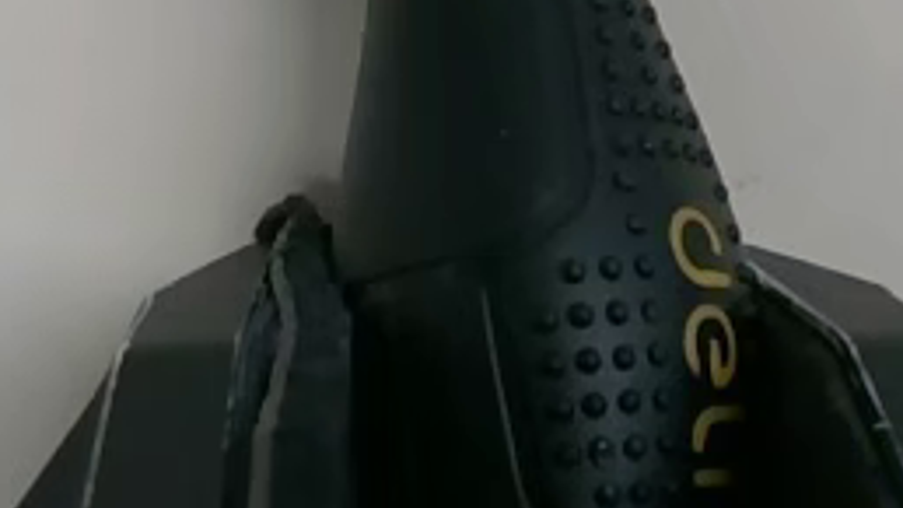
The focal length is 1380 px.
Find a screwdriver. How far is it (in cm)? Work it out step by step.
Position in the image: (533, 218)
Edges: (348, 151), (697, 119)
Apparent span = √((697 − 348)² + (151 − 119)²) = 350 px
Real span ≈ 2.2 cm
Distance from the camera = focal length × real span ÷ apparent span = 1380 × 2.2 ÷ 350 = 8.7 cm
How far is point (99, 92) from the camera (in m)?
0.100
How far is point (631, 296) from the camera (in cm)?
7.8
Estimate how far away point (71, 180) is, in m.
0.099
